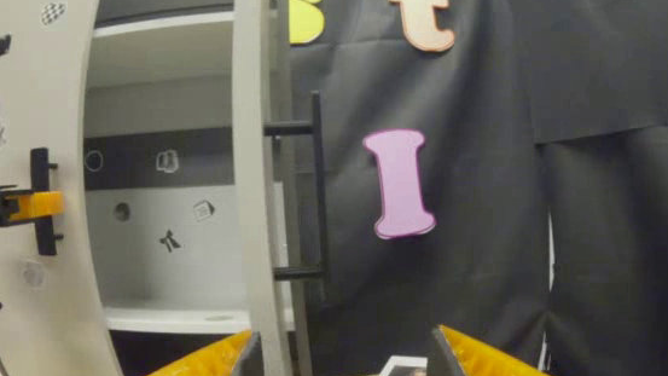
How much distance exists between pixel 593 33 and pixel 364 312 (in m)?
1.042

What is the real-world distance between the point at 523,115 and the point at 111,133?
1.078 meters

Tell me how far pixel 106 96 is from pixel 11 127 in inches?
12.98

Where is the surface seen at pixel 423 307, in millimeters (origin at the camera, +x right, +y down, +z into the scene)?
(250, 382, 1020)

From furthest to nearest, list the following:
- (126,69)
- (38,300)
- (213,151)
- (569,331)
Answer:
(569,331) → (213,151) → (126,69) → (38,300)

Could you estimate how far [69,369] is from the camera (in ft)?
1.363

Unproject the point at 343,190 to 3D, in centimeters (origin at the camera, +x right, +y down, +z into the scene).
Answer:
(2.5, 0.7, 101.1)

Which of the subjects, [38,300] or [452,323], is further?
[452,323]

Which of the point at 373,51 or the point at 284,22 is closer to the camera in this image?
the point at 284,22

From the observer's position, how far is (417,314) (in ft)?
3.343

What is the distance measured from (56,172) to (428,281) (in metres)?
0.926

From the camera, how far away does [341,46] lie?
104.0 centimetres

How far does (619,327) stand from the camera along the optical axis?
738 millimetres

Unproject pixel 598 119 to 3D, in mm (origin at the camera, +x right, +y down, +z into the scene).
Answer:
(660, -195, 791)

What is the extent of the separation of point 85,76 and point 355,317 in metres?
0.905

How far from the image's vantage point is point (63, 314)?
0.413m

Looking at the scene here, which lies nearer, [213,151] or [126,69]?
[126,69]

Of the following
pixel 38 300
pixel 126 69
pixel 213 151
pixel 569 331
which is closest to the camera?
pixel 38 300

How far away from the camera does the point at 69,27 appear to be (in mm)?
406

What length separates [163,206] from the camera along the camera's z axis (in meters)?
0.721

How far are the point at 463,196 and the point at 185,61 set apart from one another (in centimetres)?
79.5

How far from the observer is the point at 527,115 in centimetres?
103.0

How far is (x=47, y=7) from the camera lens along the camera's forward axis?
0.399 meters
